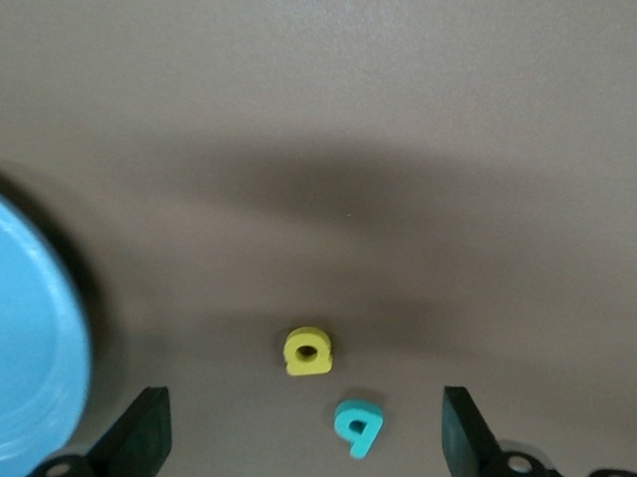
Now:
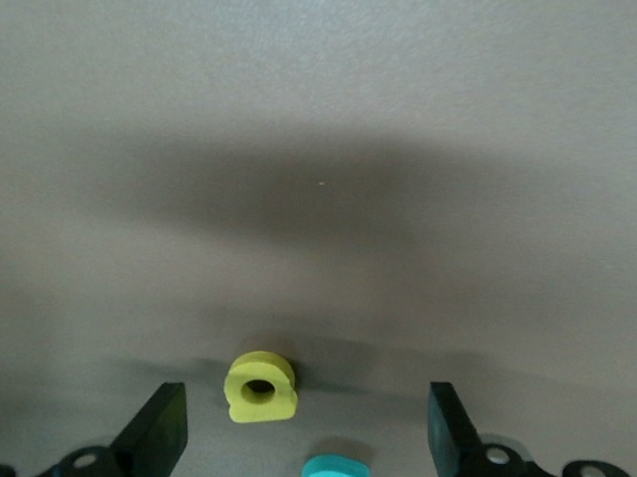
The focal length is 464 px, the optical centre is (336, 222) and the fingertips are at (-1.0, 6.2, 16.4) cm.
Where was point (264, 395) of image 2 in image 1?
[310, 356]
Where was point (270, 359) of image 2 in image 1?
[314, 331]
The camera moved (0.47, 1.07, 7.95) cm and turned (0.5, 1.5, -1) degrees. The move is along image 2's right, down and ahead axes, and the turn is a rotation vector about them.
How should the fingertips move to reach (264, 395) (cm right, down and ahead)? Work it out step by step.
In image 1: (310, 356)
Lens distortion: small
With the camera's turn undone = (310, 356) rotated by (-0.5, -1.5, 1) degrees = (295, 360)
Parallax in y = 360 − 395 = -35 px
Pixels from centre = 360 − 222 = 138 px
Depth = (focal length × move down − pixels from centre × move ahead) ÷ parallax = (464 × 1.07 − 138 × 7.95) ÷ (-35) = (496.48 − 1097.1) ÷ (-35) = -600.62 ÷ (-35) = 17.2 cm
Right of the camera = (x − centre x) × depth ÷ focal length = (264 − 336) × 17.2 ÷ 464 = -2.7 cm
Down from the camera = (y − centre y) × depth ÷ focal length = (395 − 222) × 17.2 ÷ 464 = 6.4 cm
From the fingertips = (right, down, depth) − fingertips = (-2.7, 6.4, 17.2) − (-1.0, 6.2, 16.4) = (-1.7, 0.2, 0.8) cm
Between the fingers? maybe
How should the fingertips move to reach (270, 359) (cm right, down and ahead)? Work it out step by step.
In image 1: (314, 331)
Lens distortion: small
With the camera's turn undone = (314, 331) rotated by (-0.5, -1.5, 1) degrees = (300, 335)
Parallax in x = 300 − 270 = 30 px
Pixels from centre = 300 − 336 = -36 px
Depth = (focal length × move right − pixels from centre × move ahead) ÷ parallax = (464 × 0.47 − (-36) × 7.95) ÷ 30 = (218.08 − (-286.2)) ÷ 30 = 504.28 ÷ 30 = 16.8 cm
Right of the camera = (x − centre x) × depth ÷ focal length = (270 − 336) × 16.8 ÷ 464 = -2.4 cm
Down from the camera = (y − centre y) × depth ÷ focal length = (359 − 222) × 16.8 ÷ 464 = 5.0 cm
From the fingertips = (right, down, depth) − fingertips = (-2.4, 5.0, 16.8) − (-1.0, 6.2, 16.4) = (-1.4, -1.2, 0.4) cm
Between the fingers? maybe
